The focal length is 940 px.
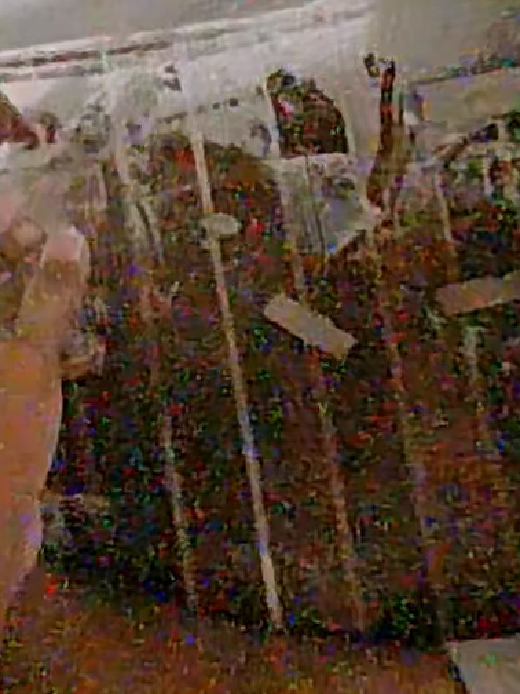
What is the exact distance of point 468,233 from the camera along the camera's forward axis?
488mm

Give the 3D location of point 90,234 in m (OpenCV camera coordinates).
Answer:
(-0.084, -0.056, 0.461)

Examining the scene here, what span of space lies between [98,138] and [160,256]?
6.9 cm

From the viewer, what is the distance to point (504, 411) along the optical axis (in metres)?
0.473

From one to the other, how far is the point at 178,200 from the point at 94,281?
2.36 inches

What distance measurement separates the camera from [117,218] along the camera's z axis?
465 millimetres

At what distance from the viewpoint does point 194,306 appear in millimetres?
465

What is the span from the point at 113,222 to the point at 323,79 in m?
0.132

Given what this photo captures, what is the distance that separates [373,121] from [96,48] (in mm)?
148

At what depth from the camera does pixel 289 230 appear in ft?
1.567

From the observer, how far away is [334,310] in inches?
18.72

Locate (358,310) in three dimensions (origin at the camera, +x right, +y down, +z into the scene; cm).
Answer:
(4.9, -1.8, 47.6)

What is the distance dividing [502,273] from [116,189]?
0.199m

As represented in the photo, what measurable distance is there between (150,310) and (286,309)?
0.224ft

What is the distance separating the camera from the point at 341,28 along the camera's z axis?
48.9 cm

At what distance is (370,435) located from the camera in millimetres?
469

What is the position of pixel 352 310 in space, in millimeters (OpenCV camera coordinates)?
(46, -18, 476)

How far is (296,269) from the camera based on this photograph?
18.74 inches
